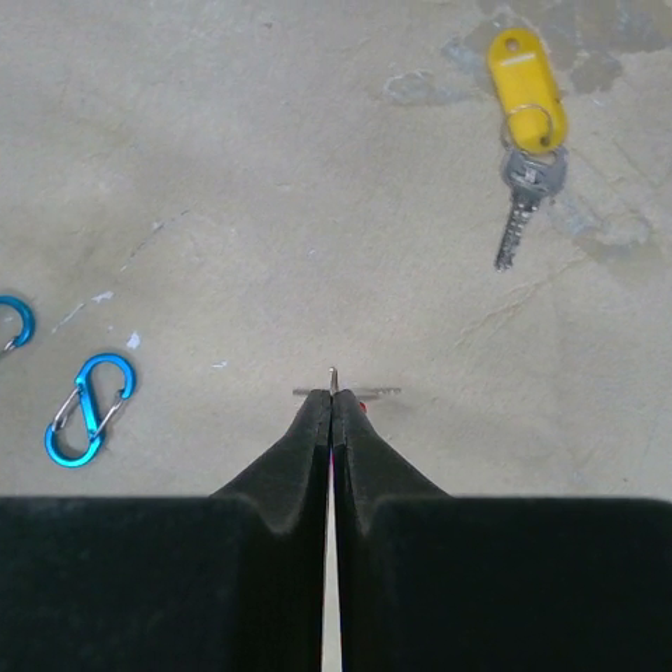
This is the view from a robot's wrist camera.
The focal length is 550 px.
**Question:** Ignore everything else; how wide is the yellow key at column 536, row 125? Report lengths in inches. Reply in plain English.
**Answer:** Looks like 0.9in.

**Question:** If you measured the yellow key at column 536, row 125 with a tape, what would you get along its longest side? Report lengths in inches. Reply in plain English.
**Answer:** Around 1.9in long.

